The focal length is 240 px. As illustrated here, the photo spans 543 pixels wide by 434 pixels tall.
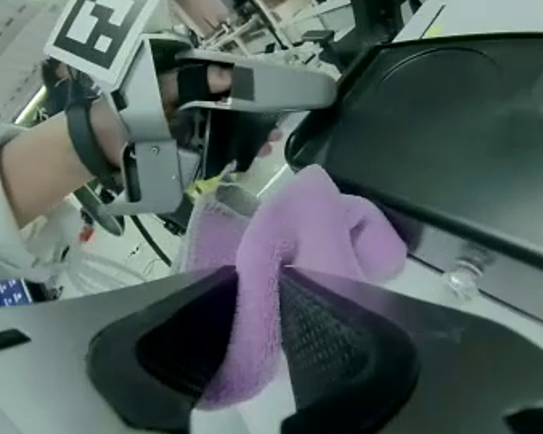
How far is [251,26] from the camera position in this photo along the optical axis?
114.16 inches

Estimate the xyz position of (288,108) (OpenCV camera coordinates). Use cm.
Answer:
(1.1, -6.8, 14.3)

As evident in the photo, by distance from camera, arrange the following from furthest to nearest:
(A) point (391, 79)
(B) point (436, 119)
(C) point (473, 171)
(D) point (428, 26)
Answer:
1. (D) point (428, 26)
2. (A) point (391, 79)
3. (B) point (436, 119)
4. (C) point (473, 171)

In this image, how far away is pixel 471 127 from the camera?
0.341ft

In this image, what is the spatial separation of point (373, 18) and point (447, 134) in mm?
1101

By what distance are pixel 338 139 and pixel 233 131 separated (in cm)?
8.2

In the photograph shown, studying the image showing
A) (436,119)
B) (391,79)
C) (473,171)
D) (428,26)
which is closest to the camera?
(473,171)

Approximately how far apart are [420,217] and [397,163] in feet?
0.111

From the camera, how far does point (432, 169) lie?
0.113 m

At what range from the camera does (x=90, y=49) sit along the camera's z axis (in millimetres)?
99

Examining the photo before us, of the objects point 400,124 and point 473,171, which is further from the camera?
point 400,124

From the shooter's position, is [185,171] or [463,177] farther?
[185,171]

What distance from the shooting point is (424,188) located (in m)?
0.113

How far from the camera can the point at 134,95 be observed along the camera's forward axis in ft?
0.392

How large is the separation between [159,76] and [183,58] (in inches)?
0.74

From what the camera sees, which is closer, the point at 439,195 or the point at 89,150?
the point at 439,195

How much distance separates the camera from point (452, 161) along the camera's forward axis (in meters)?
0.107

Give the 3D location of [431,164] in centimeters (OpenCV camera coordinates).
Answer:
(8.5, -2.3, 11.4)

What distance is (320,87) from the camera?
5.55 inches

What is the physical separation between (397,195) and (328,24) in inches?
120.35

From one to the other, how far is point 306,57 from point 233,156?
2364 mm

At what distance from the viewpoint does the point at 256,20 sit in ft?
9.011

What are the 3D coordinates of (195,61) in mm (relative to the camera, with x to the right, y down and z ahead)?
(-48, -94, 124)
